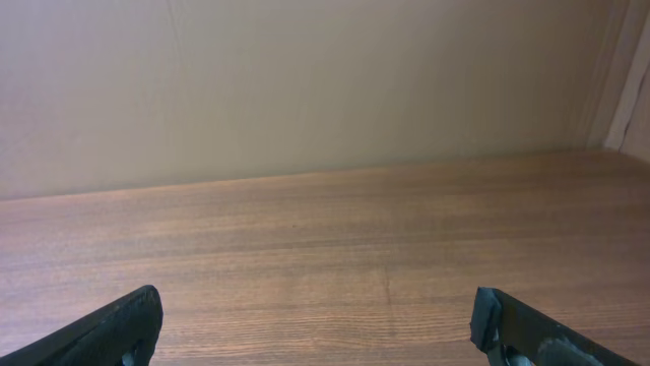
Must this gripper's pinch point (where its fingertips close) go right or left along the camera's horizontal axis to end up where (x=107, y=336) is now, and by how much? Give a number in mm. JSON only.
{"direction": "left", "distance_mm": 46}

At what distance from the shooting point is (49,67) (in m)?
0.55

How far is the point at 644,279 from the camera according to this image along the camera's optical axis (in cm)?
32.4

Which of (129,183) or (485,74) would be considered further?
(129,183)

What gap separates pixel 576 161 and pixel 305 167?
1.580 ft

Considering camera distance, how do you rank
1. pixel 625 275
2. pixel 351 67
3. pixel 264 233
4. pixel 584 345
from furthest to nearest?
pixel 351 67, pixel 264 233, pixel 625 275, pixel 584 345

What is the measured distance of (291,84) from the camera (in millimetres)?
569

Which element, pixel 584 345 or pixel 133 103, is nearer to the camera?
pixel 584 345

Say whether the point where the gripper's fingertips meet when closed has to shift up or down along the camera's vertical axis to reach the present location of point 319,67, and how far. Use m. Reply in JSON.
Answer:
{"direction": "up", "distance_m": 0.228}

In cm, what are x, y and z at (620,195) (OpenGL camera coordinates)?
(42.1, -1.9, -46.0)

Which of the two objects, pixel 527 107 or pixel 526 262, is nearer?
pixel 526 262

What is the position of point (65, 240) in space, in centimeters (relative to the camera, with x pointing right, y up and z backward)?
(-38.5, -8.7, -49.1)

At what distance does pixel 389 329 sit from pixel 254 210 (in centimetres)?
28.8

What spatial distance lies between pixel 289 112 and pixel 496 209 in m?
0.37

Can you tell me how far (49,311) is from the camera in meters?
0.36

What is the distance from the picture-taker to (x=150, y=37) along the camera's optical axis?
0.53 metres

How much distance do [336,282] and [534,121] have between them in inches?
19.52

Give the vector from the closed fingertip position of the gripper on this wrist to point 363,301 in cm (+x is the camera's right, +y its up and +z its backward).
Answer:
(4.2, -8.5, -23.7)

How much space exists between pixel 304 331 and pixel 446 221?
0.806 feet

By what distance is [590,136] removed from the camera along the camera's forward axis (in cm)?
61.1

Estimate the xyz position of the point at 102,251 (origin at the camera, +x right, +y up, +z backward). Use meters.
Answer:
(-0.305, -0.096, -0.454)

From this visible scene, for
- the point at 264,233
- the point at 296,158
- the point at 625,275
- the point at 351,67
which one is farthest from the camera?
the point at 296,158

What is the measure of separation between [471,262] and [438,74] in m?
0.34

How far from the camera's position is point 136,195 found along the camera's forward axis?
60.8 centimetres

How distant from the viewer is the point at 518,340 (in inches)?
2.98

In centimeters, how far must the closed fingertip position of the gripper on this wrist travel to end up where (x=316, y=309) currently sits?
25.1

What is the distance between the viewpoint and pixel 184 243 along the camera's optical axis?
17.84 inches
